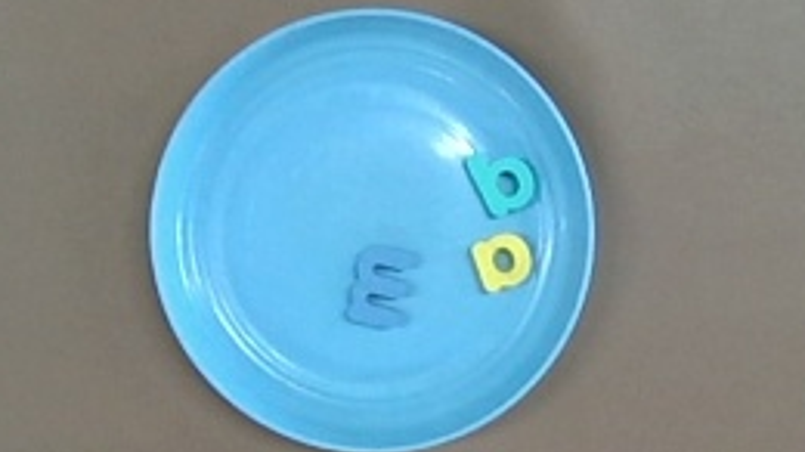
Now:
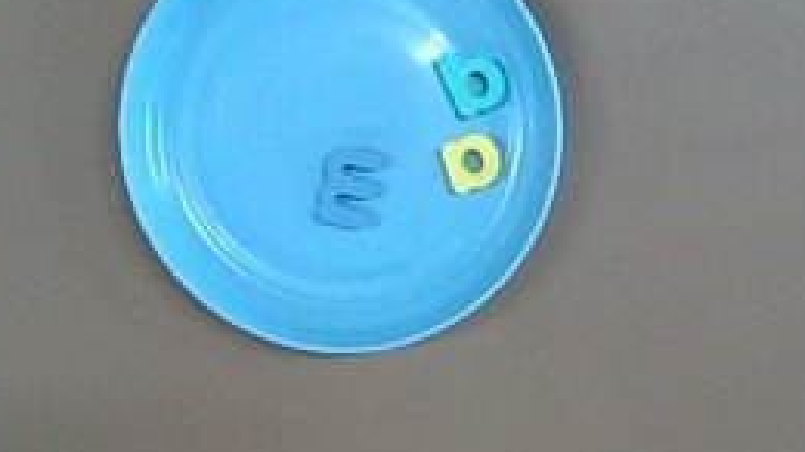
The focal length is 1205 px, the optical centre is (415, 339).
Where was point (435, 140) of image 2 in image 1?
[465, 239]
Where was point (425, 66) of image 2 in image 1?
[455, 166]
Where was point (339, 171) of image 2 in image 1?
[369, 271]
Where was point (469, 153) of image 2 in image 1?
[499, 252]
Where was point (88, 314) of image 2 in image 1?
[116, 414]
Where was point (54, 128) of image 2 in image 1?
[84, 229]
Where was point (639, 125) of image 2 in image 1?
[669, 222]
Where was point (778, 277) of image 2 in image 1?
out of view
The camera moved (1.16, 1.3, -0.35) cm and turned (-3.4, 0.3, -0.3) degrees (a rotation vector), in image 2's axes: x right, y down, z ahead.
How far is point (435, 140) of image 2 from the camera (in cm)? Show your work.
Same point in image 1: (465, 239)
Lens distortion: small
Without the rotation = (465, 239) rotated by (3.4, -0.3, 0.3) degrees = (460, 167)
Disparity in y = 167 - 140 = 27 px
Pixels from centre = 167 - 339 = -172 px
Depth = (focal length * move down - pixels from centre * move ahead) / disparity = (1205 * 1.3 - (-172) * (-0.35)) / 27 = (1566.5 - 60.2) / 27 = 1506.3 / 27 = 55.8 cm
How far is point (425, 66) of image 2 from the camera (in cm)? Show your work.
Same point in image 1: (455, 166)
Lens distortion: small
Without the rotation = (455, 166) rotated by (3.4, -0.3, 0.3) degrees = (450, 93)
Disparity in y = 93 - 66 = 27 px
Pixels from centre = 93 - 339 = -246 px
Depth = (focal length * move down - pixels from centre * move ahead) / disparity = (1205 * 1.3 - (-246) * (-0.35)) / 27 = (1566.5 - 86.1) / 27 = 1480.4 / 27 = 54.8 cm
